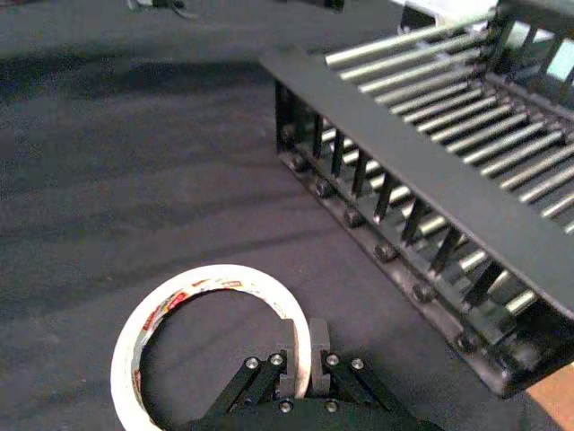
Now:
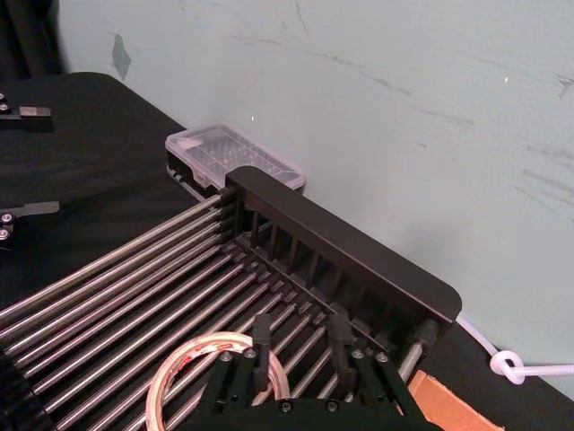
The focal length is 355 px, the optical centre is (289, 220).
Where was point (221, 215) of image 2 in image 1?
[485, 41]
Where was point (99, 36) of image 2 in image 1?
out of view
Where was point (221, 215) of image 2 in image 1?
[486, 40]
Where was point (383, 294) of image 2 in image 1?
out of view
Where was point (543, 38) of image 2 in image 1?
out of view
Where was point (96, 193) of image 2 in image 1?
[335, 46]
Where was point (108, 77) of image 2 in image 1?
out of view
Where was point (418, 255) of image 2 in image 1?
out of view
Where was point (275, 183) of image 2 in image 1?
out of view
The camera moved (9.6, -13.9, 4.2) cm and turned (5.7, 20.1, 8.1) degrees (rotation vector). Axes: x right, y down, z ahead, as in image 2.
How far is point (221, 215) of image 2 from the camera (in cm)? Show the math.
Match in image 1: (485, 41)
Lens distortion: small
Without the rotation = (485, 41) rotated by (-5.7, -20.1, -8.1) degrees = (319, 85)
Parallax in y = 85 − 215 = -130 px
Pixels from centre = 85 − 220 = -135 px
Depth = (focal length × move down − pixels from centre × move ahead) ÷ parallax = (355 × (-13.9) − (-135) × 4.2) ÷ (-130) = (-4934.5 − (-567)) ÷ (-130) = -4367.5 ÷ (-130) = 33.6 cm
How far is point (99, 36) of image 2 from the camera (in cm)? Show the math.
Match in image 1: out of view, so can't triangulate
Depth ≈ 66.7 cm
